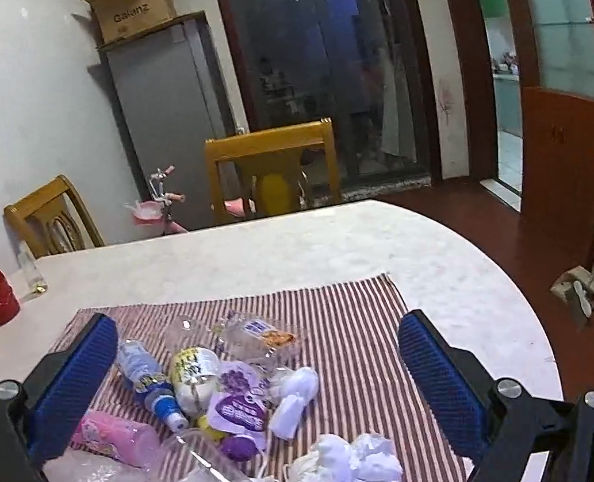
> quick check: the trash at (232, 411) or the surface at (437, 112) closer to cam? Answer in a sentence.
Between the trash at (232, 411) and the surface at (437, 112), the one closer to the camera is the trash at (232, 411).
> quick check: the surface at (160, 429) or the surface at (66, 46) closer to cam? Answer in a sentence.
Between the surface at (160, 429) and the surface at (66, 46), the one closer to the camera is the surface at (160, 429).
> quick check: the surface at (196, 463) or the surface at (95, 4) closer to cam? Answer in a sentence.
Between the surface at (196, 463) and the surface at (95, 4), the one closer to the camera is the surface at (196, 463).
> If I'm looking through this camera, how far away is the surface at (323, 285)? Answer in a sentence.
Looking through the camera, the surface at (323, 285) is about 599 mm away.
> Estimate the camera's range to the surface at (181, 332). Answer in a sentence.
In this image, the depth of the surface at (181, 332) is roughly 530 mm.
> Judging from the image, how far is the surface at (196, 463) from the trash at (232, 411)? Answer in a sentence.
The segment joining the surface at (196, 463) and the trash at (232, 411) has a length of 71 mm.
